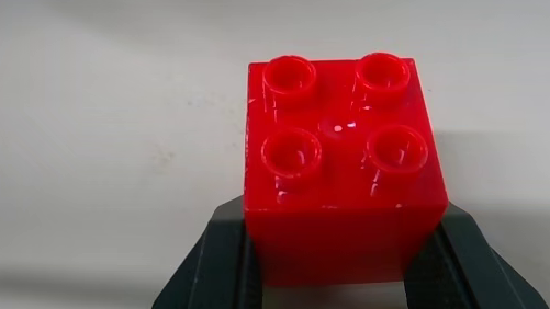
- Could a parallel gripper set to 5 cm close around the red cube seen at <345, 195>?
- Yes
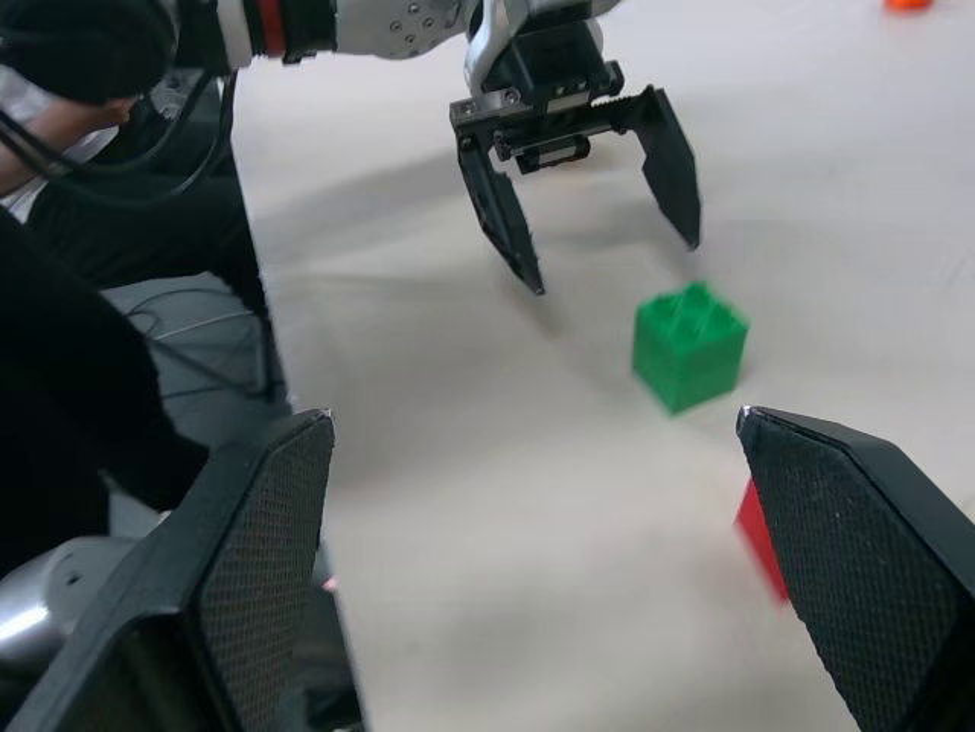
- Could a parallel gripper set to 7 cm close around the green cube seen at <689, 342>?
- Yes
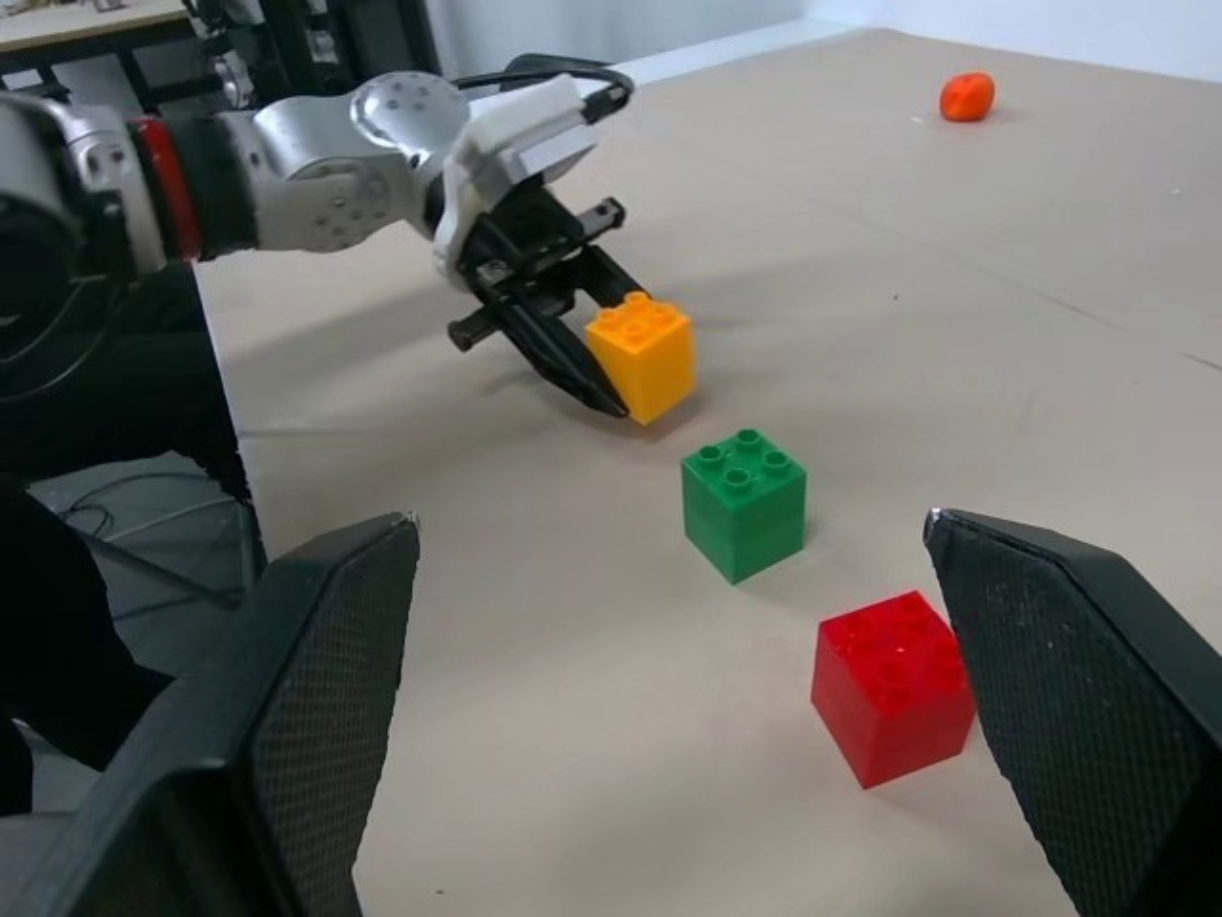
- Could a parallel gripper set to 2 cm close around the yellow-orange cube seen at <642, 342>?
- No
